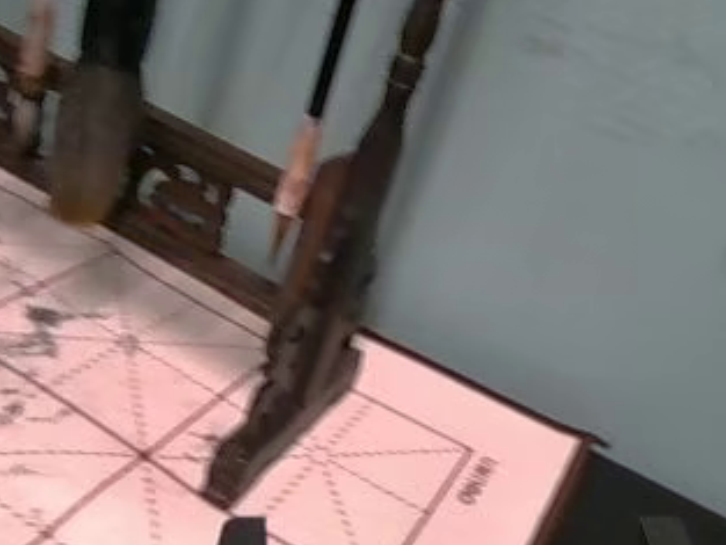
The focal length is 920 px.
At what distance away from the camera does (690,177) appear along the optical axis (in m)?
0.39

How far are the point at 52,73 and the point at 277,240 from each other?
0.12 metres

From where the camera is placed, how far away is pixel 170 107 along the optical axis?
0.48 meters

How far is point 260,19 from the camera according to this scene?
1.463 ft

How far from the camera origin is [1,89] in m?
0.39

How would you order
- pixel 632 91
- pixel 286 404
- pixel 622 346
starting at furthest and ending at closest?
1. pixel 622 346
2. pixel 632 91
3. pixel 286 404

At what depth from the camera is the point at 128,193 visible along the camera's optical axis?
1.225 feet

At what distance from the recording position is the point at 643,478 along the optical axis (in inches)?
16.40

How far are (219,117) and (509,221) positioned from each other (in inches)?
6.30

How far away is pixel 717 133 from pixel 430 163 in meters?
0.13

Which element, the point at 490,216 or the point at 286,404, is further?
the point at 490,216

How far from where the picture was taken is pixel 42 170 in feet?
1.27

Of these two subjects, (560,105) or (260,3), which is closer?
(560,105)

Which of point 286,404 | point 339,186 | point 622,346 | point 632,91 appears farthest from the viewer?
point 622,346

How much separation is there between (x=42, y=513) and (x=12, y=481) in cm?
1.8

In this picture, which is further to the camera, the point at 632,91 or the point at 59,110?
the point at 632,91

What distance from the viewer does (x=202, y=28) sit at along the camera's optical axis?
459mm

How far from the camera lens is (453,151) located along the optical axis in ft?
1.39

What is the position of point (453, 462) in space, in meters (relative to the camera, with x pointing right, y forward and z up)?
(0.039, 0.390, -0.081)

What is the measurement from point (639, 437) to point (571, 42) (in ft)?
0.62

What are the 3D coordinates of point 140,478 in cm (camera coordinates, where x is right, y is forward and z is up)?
(-8.1, 33.8, -7.5)

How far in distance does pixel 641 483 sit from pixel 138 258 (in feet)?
0.86

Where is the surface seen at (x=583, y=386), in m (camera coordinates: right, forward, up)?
(0.106, 0.436, -0.055)
